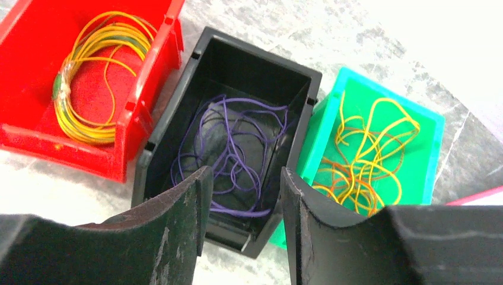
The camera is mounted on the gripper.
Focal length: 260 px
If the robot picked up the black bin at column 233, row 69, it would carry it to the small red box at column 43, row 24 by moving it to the left in the frame.
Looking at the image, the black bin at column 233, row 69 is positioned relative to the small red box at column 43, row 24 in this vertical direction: down.
